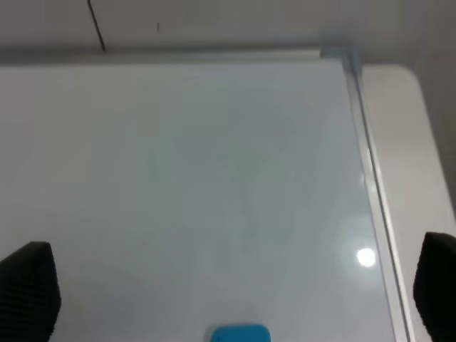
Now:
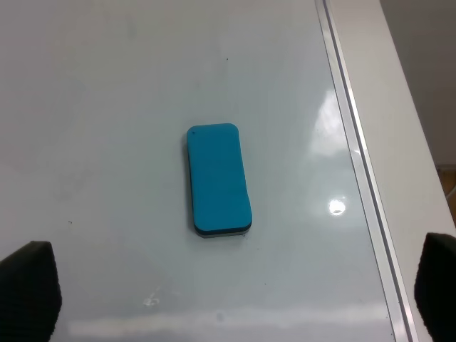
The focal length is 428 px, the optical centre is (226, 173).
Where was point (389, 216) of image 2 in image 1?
out of view
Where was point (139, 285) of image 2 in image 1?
out of view
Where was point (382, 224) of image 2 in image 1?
out of view
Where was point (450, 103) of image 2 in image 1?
out of view
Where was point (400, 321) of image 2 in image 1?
out of view
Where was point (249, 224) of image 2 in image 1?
out of view
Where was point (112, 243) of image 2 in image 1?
out of view
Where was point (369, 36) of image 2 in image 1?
[413, 153]
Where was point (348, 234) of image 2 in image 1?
out of view
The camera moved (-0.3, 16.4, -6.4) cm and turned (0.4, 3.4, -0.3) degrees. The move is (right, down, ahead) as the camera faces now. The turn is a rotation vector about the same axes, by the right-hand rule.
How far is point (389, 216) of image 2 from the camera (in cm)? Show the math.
In image 1: out of view, so can't triangulate
Depth by eye: about 42.7 cm
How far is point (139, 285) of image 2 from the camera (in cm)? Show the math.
In image 1: out of view, so can't triangulate
Depth by eye: about 38.3 cm
